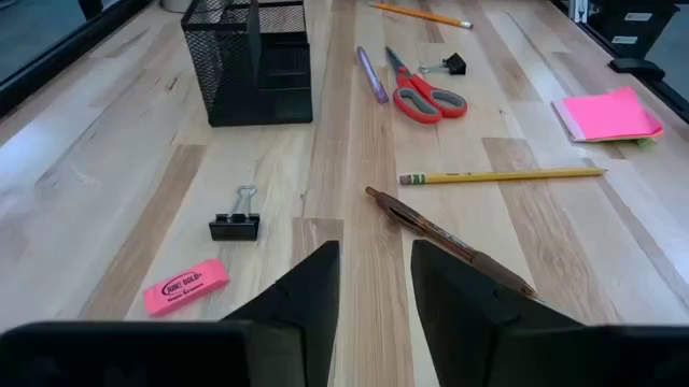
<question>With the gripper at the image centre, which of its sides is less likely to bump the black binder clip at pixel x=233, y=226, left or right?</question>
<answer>right</answer>
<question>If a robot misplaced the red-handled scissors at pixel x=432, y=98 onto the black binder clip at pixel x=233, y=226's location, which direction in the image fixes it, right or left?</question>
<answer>right</answer>
